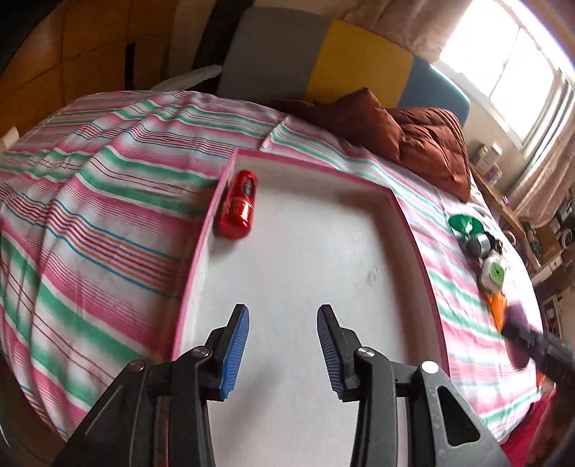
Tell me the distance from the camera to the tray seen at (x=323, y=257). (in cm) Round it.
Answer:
19
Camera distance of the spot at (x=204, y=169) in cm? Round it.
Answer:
22
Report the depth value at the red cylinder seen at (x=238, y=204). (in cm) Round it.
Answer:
16
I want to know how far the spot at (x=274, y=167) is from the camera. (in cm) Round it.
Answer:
22
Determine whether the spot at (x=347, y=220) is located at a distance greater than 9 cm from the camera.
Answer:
Yes.
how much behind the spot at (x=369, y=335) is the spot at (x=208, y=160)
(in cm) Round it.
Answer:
8
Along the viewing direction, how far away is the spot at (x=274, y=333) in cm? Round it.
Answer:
14
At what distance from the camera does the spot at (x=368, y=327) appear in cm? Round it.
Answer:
16
